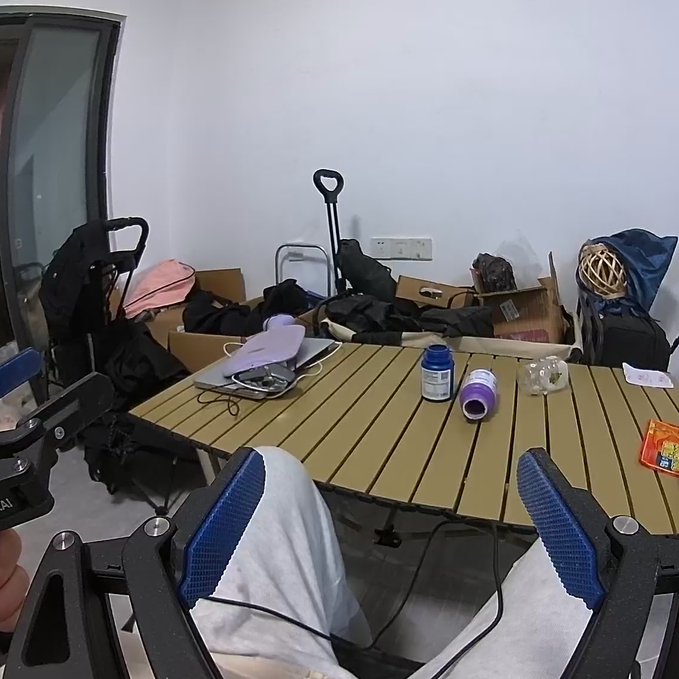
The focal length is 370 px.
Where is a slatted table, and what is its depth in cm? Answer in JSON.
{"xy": [373, 458], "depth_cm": 52.2}
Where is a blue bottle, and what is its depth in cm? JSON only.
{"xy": [436, 374], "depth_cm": 65.0}
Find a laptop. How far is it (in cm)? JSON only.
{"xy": [220, 379], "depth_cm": 74.6}
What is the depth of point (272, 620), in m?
0.226
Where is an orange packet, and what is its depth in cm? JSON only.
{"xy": [669, 443], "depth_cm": 46.3}
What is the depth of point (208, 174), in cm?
157.4
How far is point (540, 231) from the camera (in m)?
1.225
